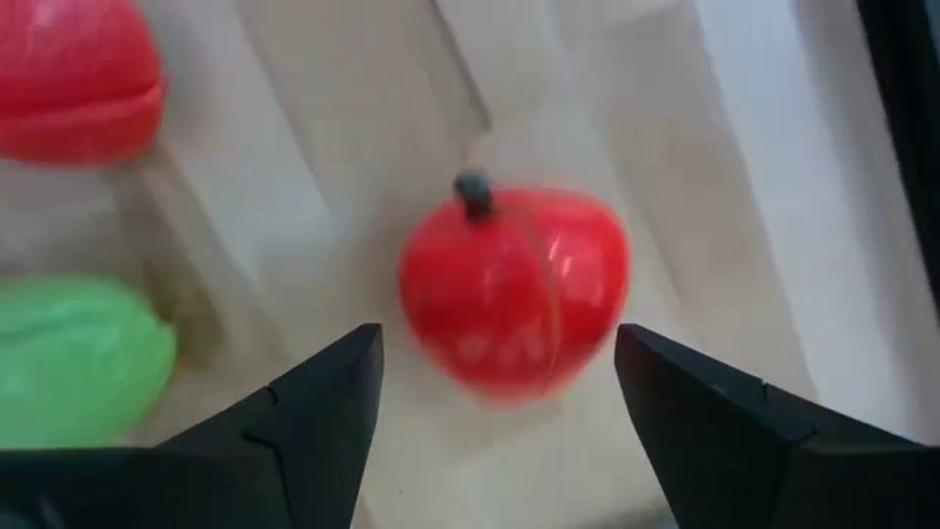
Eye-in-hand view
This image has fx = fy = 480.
Input: If the robot finishes with the red round fruit at pixel (x=514, y=272) and moves on to the lime-green fruit at pixel (x=85, y=340), is its sideways motion in the image to the right or left?
Output: Left.
Input: From the camera's view, which side of the lime-green fruit at pixel (x=85, y=340) should I push, right or left, to slide it away from the red round fruit at pixel (x=514, y=272)?
Output: Right.
